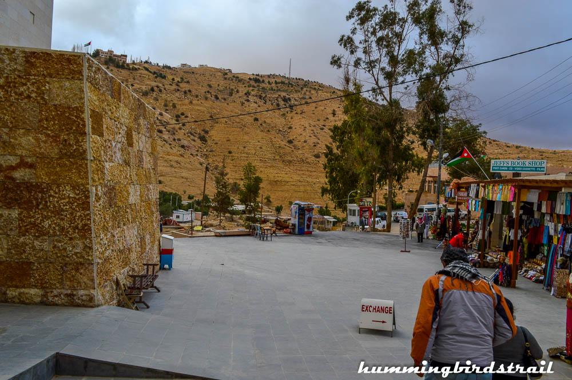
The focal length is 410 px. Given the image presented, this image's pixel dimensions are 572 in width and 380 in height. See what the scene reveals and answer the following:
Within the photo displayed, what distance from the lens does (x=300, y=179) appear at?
63094mm

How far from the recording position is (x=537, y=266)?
12211 millimetres

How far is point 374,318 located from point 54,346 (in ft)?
15.0

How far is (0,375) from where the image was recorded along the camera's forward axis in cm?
389

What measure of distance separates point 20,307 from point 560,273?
36.4ft

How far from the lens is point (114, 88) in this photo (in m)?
7.83

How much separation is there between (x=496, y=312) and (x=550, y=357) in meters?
3.62

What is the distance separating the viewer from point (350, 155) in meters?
36.1

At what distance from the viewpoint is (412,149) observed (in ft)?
110

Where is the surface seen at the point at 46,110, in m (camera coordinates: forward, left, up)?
(6.42, 3.75, 1.24)

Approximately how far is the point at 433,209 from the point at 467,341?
1548 inches

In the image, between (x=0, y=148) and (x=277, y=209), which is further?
(x=277, y=209)

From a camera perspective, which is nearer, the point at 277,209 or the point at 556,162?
the point at 277,209

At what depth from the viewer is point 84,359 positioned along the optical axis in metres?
4.62

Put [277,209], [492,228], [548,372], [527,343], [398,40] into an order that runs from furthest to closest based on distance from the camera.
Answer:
[277,209] > [398,40] > [492,228] > [548,372] > [527,343]

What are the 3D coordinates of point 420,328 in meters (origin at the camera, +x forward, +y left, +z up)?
(3.10, -1.02, -1.04)

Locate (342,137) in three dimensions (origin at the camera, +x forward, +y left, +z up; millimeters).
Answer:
(40969, -5615, 5244)

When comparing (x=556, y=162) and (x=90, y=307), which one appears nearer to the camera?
(x=90, y=307)

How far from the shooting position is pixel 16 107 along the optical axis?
6.33 metres

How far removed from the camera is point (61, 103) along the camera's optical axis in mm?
6441

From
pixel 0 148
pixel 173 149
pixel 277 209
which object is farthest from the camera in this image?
pixel 173 149

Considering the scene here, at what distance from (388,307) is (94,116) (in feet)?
18.9

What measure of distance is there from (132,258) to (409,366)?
604cm
